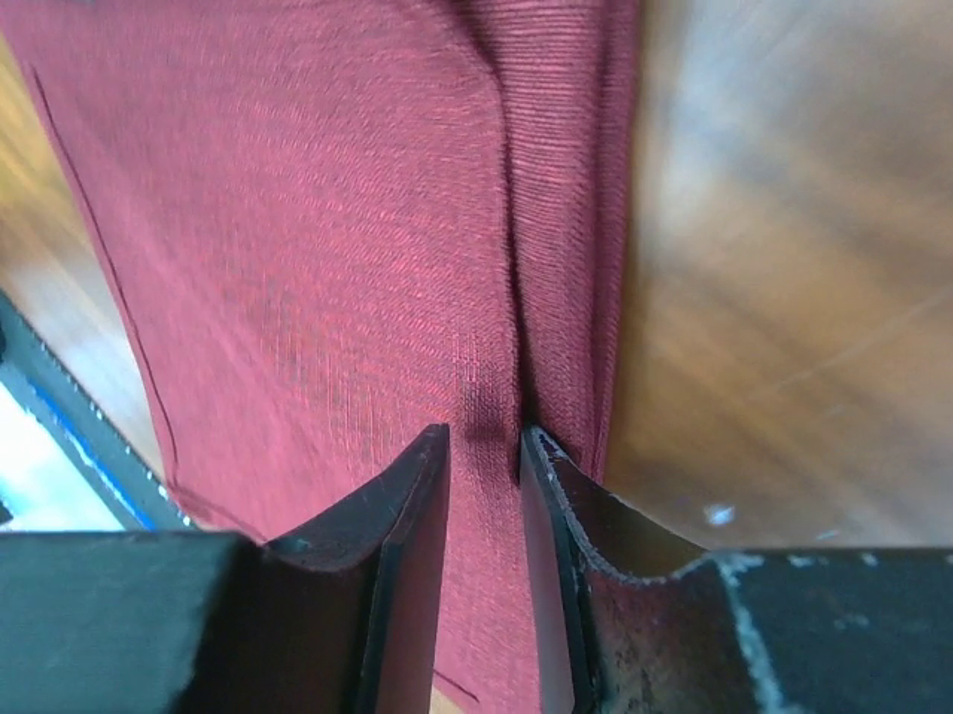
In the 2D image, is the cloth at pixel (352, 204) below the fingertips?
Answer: no
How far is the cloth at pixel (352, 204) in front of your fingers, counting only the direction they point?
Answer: around 2.1 inches
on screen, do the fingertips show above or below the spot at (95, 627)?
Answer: above
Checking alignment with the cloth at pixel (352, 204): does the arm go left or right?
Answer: left
